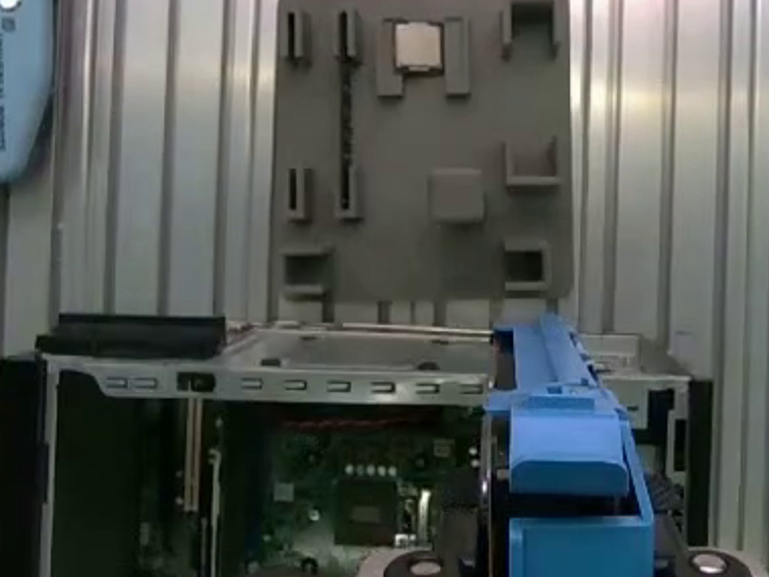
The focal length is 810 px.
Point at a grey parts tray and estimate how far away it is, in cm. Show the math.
Position in the image: (421, 102)
Edges: (276, 146), (569, 146)
Size in pixels = 569 - 276 = 293 px
True size ≈ 20.7 cm
Depth = focal length × true size / size in pixels = 810 × 20.7 / 293 = 57.2 cm
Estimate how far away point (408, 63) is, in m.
0.562
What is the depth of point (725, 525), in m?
0.575
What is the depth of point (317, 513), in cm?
55.2
